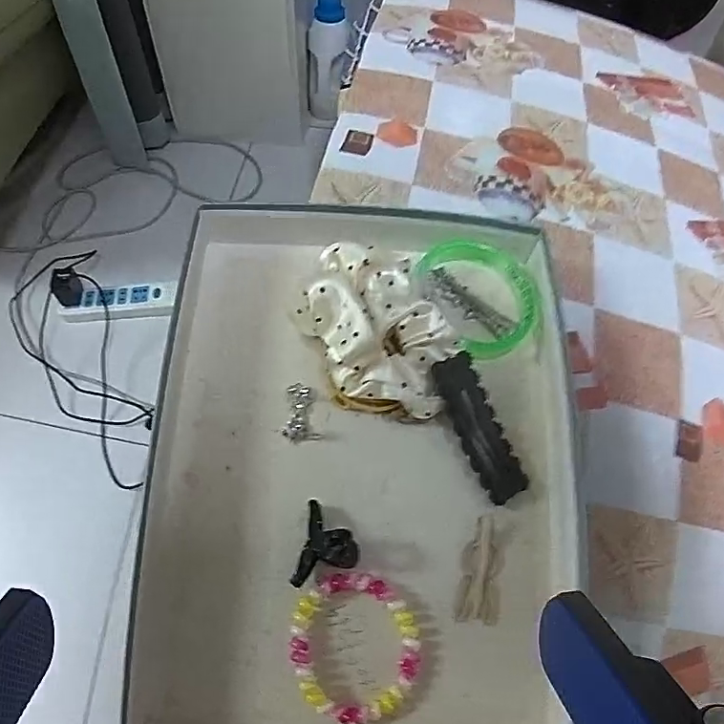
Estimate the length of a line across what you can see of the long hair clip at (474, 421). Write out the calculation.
True size ≈ 8.0 cm
Edge pixels: (445, 359), (511, 498)
Size in pixels = √((511 − 445)² + (498 − 359)²) = 154 px
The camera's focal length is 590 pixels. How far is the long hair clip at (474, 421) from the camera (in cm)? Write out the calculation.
Distance from the camera = focal length × true size / size in pixels = 590 × 8.0 / 154 = 30.6 cm
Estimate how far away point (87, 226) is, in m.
1.08
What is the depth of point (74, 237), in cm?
107.0
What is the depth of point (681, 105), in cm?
40.9
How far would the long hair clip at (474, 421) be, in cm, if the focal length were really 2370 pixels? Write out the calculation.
Distance from the camera = focal length × true size / size in pixels = 2370 × 8.0 / 154 = 123.1 cm
